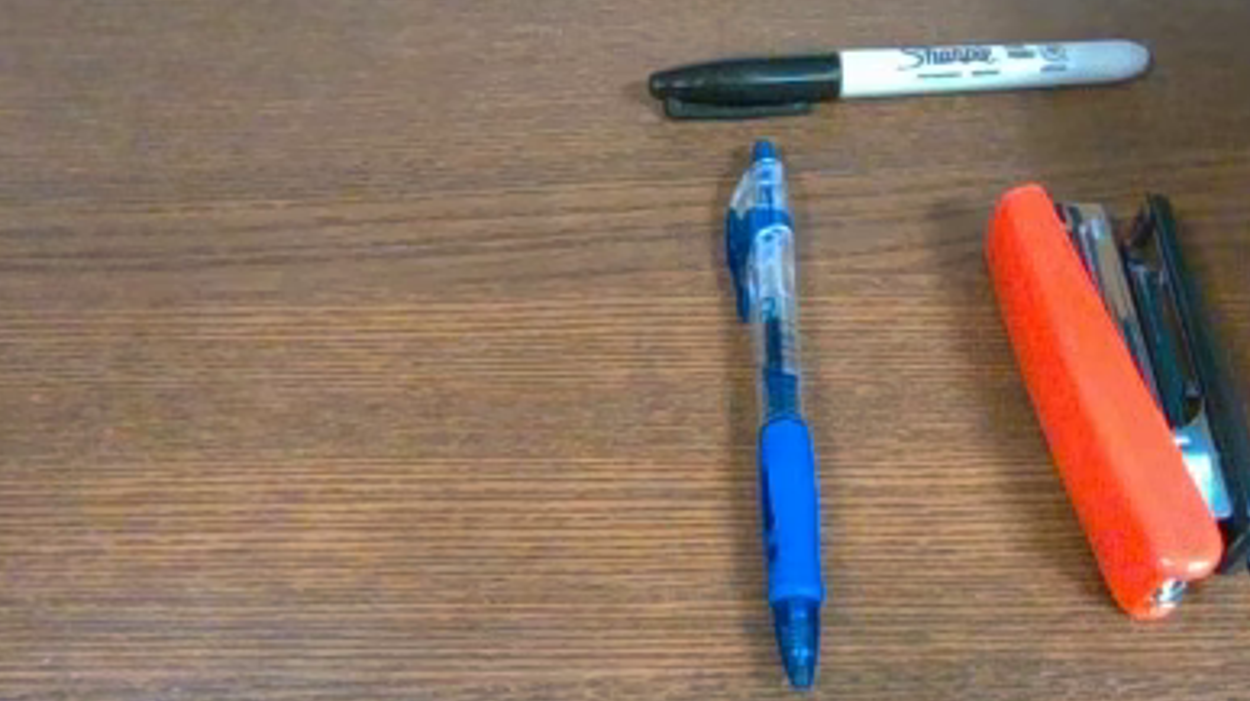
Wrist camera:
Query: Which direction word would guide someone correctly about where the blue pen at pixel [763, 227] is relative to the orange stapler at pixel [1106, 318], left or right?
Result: Left.
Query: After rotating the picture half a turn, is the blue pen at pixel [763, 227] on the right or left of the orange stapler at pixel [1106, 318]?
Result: Right.
